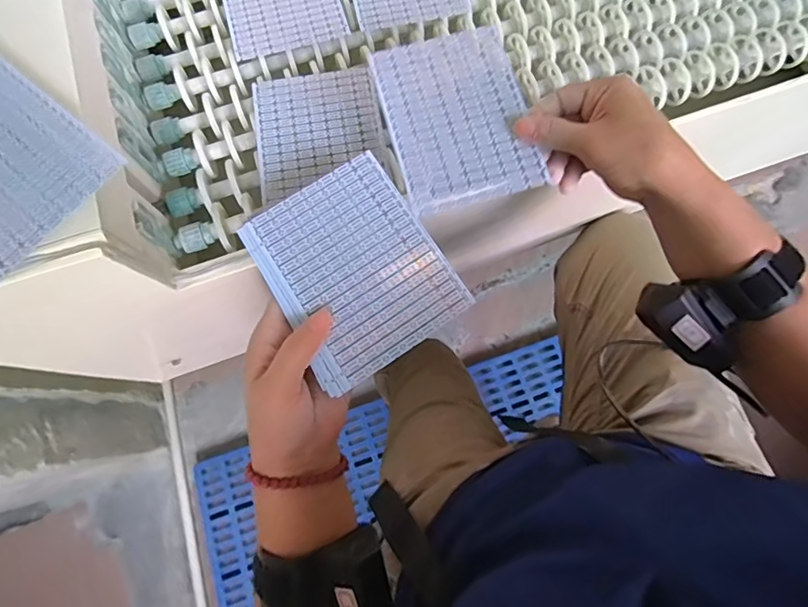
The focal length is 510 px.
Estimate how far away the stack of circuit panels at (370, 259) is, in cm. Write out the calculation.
Edges: (296, 191), (404, 353)
Actual size ≈ 13.2 cm
Size in pixels = √((404 - 296)² + (353 - 191)²) = 195 px
Depth = focal length × actual size / size in pixels = 510 × 13.2 / 195 = 34.5 cm
